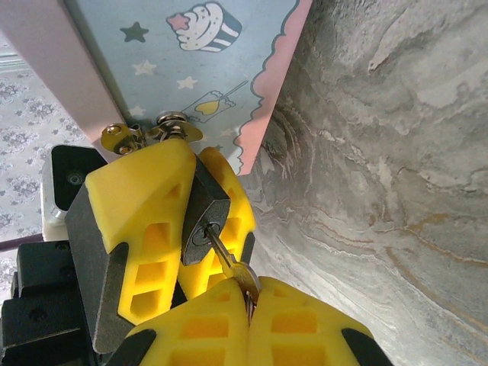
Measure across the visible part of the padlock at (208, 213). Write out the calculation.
True size ≈ 1.4 cm
Edge pixels: (186, 210), (227, 217)
Size in pixels = sqrt((227 - 186)^2 + (217 - 210)^2) = 42 px
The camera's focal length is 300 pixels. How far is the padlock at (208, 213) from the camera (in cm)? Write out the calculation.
Distance from the camera = focal length * true size / size in pixels = 300 * 1.4 / 42 = 10.0 cm
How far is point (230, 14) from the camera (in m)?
0.08
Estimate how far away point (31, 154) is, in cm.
67.3
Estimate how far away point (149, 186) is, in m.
0.09
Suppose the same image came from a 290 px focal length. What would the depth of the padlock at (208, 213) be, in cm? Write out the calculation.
Distance from the camera = focal length * true size / size in pixels = 290 * 1.4 / 42 = 9.7 cm
